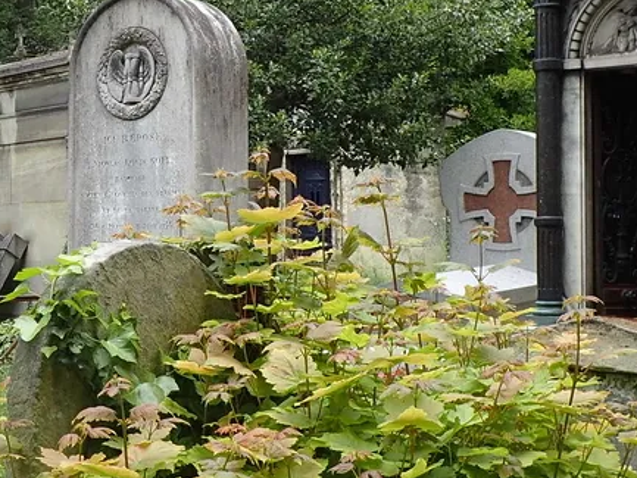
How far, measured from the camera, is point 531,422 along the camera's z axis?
3202 millimetres

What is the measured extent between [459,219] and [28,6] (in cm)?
1198

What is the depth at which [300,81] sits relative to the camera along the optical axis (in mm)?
12799

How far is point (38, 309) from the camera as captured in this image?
309cm

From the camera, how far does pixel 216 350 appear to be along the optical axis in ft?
10.5

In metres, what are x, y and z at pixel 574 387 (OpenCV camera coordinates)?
(0.61, 0.36, 3.19)

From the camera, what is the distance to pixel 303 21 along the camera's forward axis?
42.1ft

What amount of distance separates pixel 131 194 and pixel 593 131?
332 cm

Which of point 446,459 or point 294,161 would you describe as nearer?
point 446,459

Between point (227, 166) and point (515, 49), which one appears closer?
point (227, 166)

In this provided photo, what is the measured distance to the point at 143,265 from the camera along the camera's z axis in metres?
3.38

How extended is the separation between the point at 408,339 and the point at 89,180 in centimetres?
555

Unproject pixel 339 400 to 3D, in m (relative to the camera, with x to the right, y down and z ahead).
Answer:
(0.04, 0.38, 3.01)

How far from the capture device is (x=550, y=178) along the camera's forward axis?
9115 mm

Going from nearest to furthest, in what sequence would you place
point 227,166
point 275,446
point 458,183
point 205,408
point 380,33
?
point 275,446 < point 205,408 < point 227,166 < point 380,33 < point 458,183

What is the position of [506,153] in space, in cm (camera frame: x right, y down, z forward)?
(225, -105, 1573)

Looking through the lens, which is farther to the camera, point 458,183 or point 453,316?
point 458,183

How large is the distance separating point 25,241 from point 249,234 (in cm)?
876

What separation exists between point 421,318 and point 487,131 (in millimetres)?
14482

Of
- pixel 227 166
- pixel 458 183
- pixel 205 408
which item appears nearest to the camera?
pixel 205 408

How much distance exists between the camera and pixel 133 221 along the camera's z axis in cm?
828

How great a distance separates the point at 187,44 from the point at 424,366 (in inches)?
205

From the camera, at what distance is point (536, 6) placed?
361 inches
